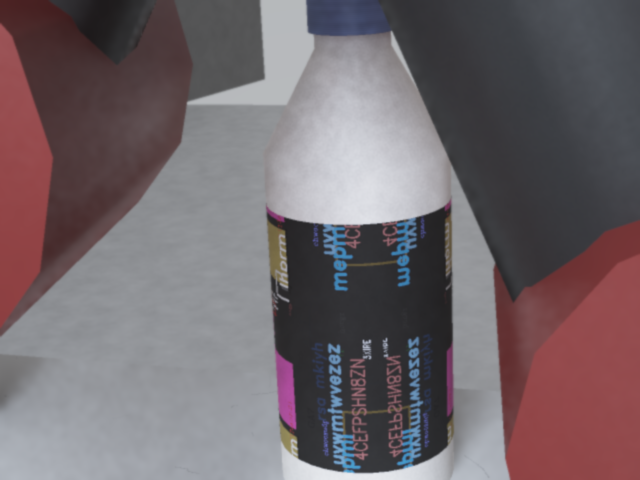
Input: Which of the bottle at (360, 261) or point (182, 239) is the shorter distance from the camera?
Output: The bottle at (360, 261).
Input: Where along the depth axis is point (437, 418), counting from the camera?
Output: About 15.5in.
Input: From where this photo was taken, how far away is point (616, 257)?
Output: About 7.8in.
